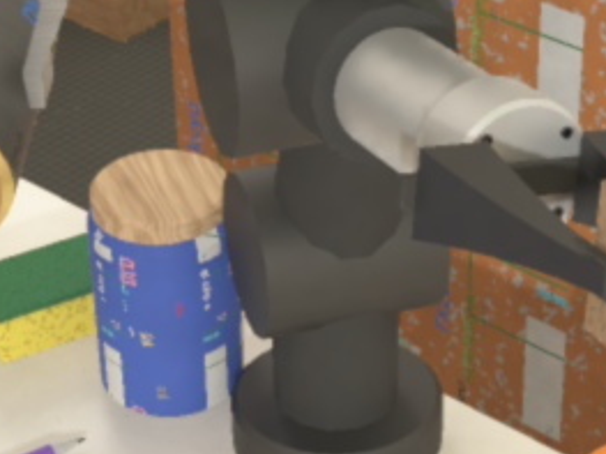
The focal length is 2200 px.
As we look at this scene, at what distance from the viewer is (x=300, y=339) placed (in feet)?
3.852

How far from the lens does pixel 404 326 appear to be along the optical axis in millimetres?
1763

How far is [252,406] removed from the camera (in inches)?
48.07

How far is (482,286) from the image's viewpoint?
1.680 m

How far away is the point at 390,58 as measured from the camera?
0.885 m
